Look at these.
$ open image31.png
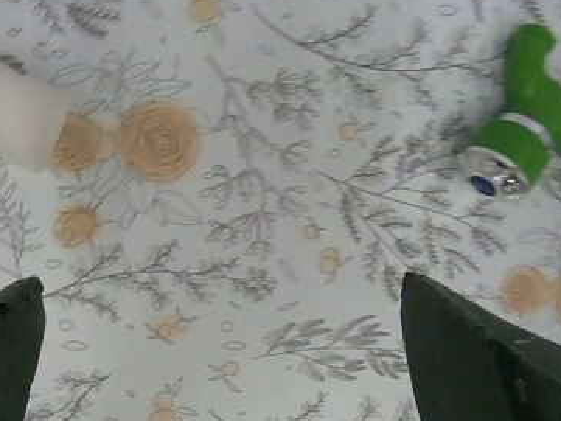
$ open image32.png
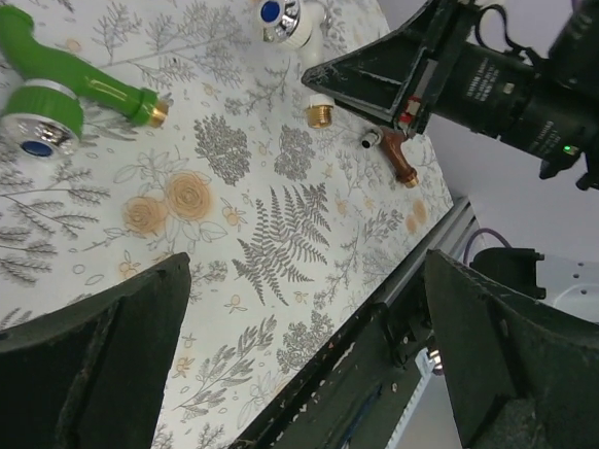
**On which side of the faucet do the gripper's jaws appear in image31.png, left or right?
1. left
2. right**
1

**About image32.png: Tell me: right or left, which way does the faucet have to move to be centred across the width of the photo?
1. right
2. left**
1

